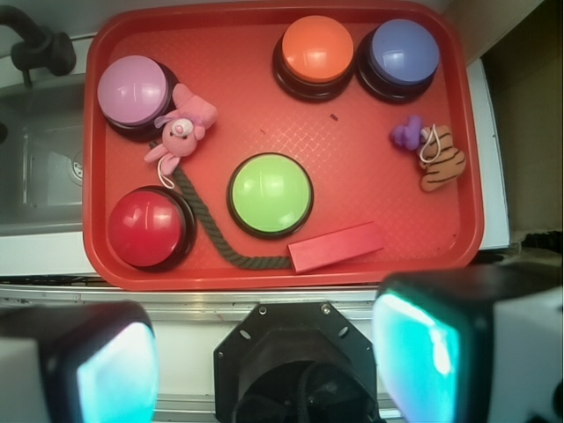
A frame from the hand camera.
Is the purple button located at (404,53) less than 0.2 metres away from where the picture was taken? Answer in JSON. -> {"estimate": false}
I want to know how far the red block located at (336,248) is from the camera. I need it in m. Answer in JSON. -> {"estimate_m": 0.285}
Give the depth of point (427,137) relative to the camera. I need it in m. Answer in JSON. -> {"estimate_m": 0.278}
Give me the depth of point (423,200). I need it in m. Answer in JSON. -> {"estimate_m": 0.306}
